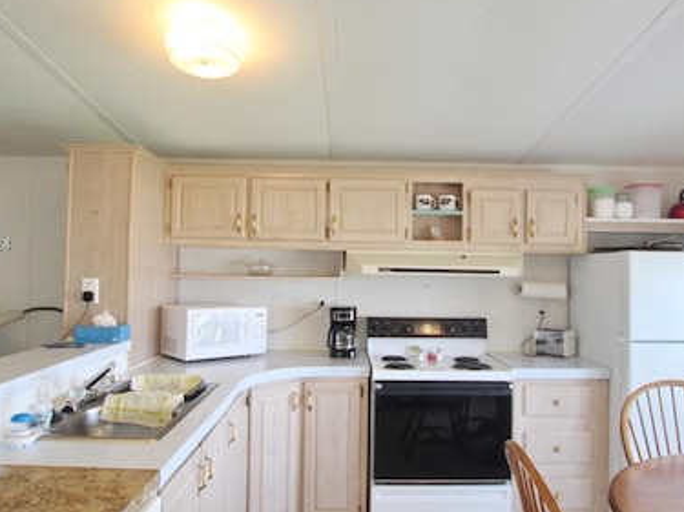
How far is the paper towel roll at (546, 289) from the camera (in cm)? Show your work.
Endpoints: (518, 289), (568, 291)
Actual span ≈ 34.0 cm
Span in the image = √((568 − 518)² + (291 − 289)²) = 50 px
Focal length ≈ 450 px
Distance = focal length × actual span / span in the image = 450 × 34.0 / 50 = 306.0 cm
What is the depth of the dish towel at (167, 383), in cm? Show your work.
Endpoints: (130, 381), (203, 385)
Actual span ≈ 32.6 cm
Span in the image = √((203 − 130)² + (385 − 381)²) = 73 px
Distance = focal length × actual span / span in the image = 450 × 32.6 / 73 = 201.0 cm
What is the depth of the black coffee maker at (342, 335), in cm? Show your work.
Endpoints: (342, 306), (341, 358)
Actual span ≈ 34.6 cm
Span in the image = √((342 − 341)² + (358 − 306)²) = 52 px
Distance = focal length × actual span / span in the image = 450 × 34.6 / 52 = 299.4 cm
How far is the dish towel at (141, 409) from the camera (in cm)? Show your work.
Endpoints: (102, 404), (177, 410)
Actual span ≈ 26.6 cm
Span in the image = √((177 − 102)² + (410 − 404)²) = 75 px
Distance = focal length × actual span / span in the image = 450 × 26.6 / 75 = 159.6 cm
